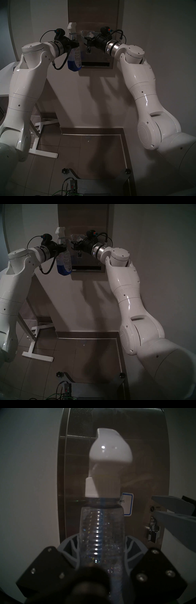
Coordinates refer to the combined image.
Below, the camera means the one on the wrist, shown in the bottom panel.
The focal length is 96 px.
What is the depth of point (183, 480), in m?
0.392
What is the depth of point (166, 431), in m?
0.254
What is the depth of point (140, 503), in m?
0.253
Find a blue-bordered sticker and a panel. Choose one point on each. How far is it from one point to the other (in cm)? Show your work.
Blue-bordered sticker: at (128, 503), depth ≈ 24.1 cm
Panel: at (147, 462), depth ≈ 24.3 cm
Gap across the image ≈ 12.2 cm
Depth gap = 24.3 - 24.1 = 0.2 cm
Total distance = √(gap across the image² + depth gap²) = √(12.2² + 0.2²) = 12.2 cm
